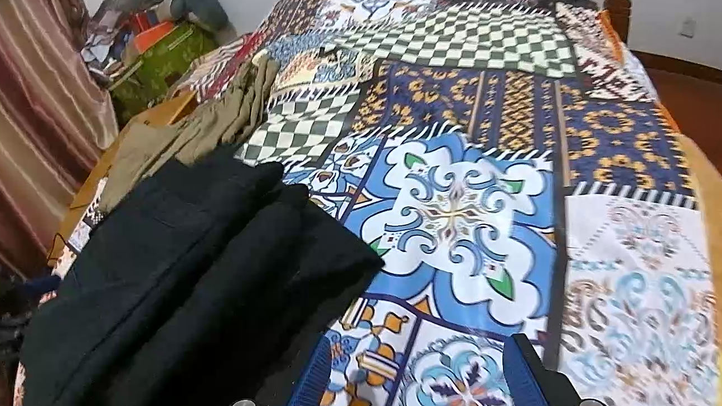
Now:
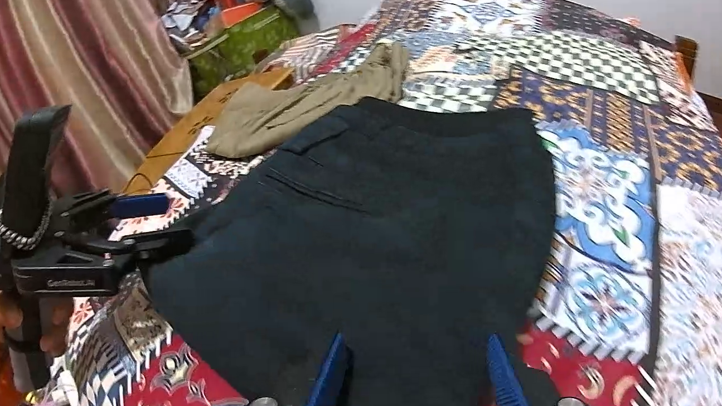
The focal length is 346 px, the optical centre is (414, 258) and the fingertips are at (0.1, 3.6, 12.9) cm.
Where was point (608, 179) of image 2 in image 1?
[487, 202]
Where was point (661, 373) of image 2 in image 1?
out of view
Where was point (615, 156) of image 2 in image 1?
[506, 161]
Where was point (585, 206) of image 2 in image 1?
[451, 247]
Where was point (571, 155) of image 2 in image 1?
[439, 171]
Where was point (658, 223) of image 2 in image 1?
[563, 253]
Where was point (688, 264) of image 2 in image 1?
[604, 317]
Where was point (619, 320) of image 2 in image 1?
out of view
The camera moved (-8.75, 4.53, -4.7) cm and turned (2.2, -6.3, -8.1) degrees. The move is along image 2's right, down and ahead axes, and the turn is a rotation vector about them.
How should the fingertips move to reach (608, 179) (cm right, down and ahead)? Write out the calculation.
Match in image 1: (487, 202)
Lens distortion: too large to triangulate
Estimated depth ≈ 24.1 cm
Right of the camera ≈ 15.6 cm
Down from the camera ≈ -6.3 cm
From the fingertips = (right, down, depth) - fingertips = (15.6, -6.3, 24.1) - (0.1, 3.6, 12.9) = (15.5, -9.9, 11.2) cm
Between the fingers? no
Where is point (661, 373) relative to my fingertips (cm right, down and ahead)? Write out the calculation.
Match in image 1: out of view, so can't triangulate
Estimated depth ≈ 14.9 cm
Right of the camera ≈ 13.8 cm
Down from the camera ≈ 6.5 cm
From the fingertips = (right, down, depth) - fingertips = (13.8, 6.5, 14.9) - (0.1, 3.6, 12.9) = (13.7, 2.9, 2.0) cm
Between the fingers? no
